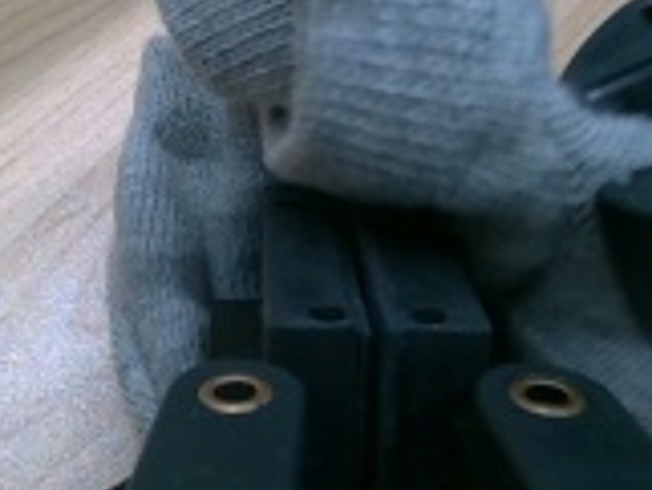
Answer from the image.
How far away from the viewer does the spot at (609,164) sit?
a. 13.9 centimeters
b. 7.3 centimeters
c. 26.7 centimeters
b
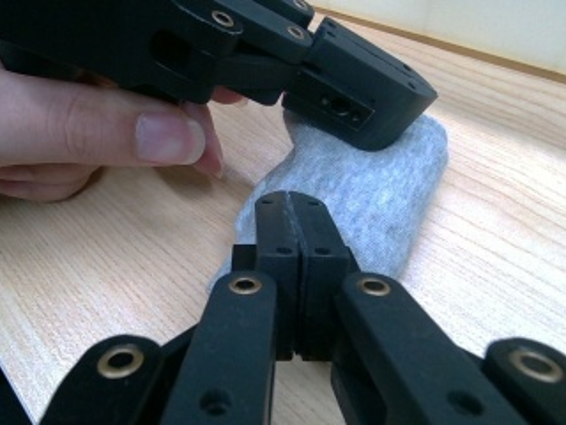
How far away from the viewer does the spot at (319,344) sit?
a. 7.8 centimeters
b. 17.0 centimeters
a
